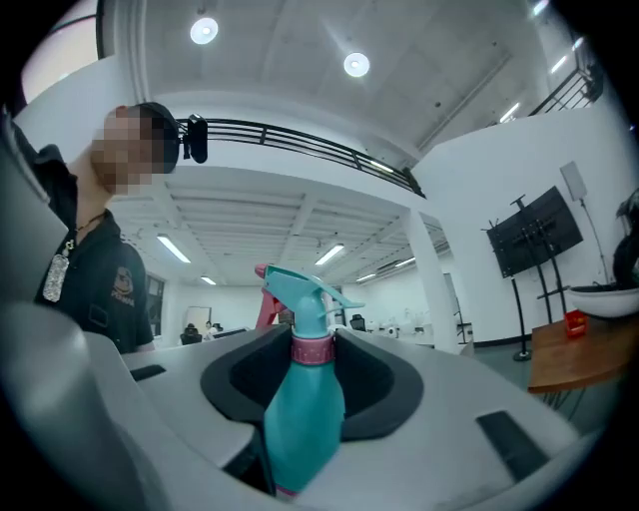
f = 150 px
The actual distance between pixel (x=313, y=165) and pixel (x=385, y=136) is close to 3.00 m.
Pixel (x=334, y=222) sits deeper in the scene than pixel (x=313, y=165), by 0.94 m.
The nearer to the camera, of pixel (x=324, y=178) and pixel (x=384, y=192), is pixel (x=324, y=178).
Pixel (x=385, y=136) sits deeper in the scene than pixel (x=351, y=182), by 1.34 m.
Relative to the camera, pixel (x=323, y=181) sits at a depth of 1.46 m.
